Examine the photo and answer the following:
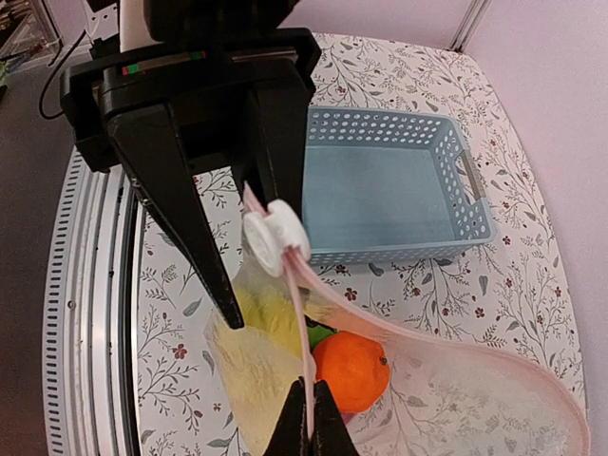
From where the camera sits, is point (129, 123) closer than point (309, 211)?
Yes

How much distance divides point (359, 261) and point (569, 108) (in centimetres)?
49.5

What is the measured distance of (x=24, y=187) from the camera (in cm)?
40.7

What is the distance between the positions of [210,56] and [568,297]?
644 millimetres

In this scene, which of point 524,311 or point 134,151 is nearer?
point 134,151

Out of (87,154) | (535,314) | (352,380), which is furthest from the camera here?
(535,314)

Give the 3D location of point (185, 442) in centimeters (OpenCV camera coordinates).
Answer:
(-14.3, 25.9, 30.9)

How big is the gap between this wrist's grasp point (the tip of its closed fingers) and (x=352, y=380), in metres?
0.16

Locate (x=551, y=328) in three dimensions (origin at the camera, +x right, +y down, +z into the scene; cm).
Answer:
(41.3, 17.2, 41.6)

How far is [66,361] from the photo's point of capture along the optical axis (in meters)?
0.32

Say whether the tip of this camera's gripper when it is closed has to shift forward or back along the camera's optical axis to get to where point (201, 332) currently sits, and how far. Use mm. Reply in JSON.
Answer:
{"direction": "forward", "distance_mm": 274}

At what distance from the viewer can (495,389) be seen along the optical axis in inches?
14.30

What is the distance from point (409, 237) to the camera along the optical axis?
1.469 ft

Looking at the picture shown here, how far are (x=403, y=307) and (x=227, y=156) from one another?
1.125 feet

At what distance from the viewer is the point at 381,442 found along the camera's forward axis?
32.8 cm

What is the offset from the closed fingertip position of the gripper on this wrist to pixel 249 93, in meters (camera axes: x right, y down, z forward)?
(-0.020, -0.097, 0.010)

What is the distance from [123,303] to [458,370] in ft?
1.48

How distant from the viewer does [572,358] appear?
15.60 inches

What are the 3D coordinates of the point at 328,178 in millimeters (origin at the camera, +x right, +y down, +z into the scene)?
(34, -70, 472)

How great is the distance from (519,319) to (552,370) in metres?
0.12

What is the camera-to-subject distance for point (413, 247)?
1.163 feet

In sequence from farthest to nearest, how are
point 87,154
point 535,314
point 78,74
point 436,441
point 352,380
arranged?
point 535,314 > point 436,441 > point 352,380 > point 87,154 > point 78,74

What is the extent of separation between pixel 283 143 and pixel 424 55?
2.353ft

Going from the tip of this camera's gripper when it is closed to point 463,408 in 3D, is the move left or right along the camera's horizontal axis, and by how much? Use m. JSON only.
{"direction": "right", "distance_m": 0.210}

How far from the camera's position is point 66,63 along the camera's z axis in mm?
531

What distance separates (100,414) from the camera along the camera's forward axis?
0.30 metres
